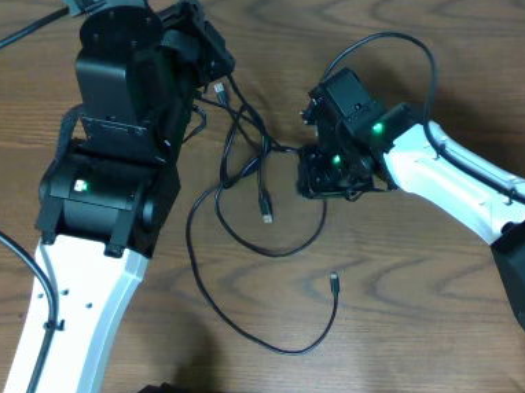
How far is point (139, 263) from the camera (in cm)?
45.3
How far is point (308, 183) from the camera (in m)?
0.789
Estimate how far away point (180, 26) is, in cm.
53.0
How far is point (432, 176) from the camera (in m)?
0.584
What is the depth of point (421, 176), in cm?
60.4
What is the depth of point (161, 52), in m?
0.437
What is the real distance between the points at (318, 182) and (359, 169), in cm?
12.4
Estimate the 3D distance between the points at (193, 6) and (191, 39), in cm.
2.8
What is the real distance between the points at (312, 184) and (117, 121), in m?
0.374
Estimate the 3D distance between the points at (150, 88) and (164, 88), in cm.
1.3
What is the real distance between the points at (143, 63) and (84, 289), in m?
0.157
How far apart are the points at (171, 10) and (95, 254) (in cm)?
23.8
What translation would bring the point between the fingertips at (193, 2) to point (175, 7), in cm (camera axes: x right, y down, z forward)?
0.0, 2.7, -7.5
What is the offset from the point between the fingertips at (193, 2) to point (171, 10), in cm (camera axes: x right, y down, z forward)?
-0.3, 2.9, -7.6
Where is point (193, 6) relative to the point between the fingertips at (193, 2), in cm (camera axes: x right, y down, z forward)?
1.8, 2.9, -8.8
